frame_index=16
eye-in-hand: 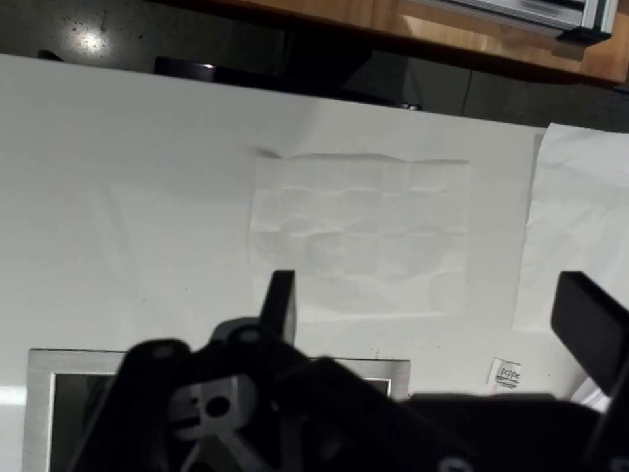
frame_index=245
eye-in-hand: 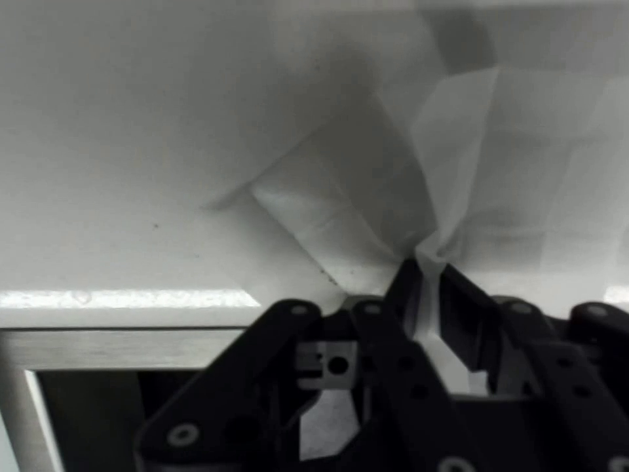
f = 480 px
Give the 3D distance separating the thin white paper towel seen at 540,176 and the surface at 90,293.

~16.1 cm

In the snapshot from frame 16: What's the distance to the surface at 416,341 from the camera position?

It's 39.7 cm away.

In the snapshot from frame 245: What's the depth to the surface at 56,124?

Estimated at 15.6 cm.

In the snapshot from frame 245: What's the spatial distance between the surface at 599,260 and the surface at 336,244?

~9.1 cm

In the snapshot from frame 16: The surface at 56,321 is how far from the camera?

35.5 cm or so.

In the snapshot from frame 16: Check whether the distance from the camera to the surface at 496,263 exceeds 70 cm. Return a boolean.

False

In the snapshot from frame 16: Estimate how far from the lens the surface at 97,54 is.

118.2 cm from the camera.

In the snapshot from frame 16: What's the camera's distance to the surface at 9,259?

The camera is 34.7 cm from the surface at 9,259.

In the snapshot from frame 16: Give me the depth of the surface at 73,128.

Its depth is about 34.5 cm.

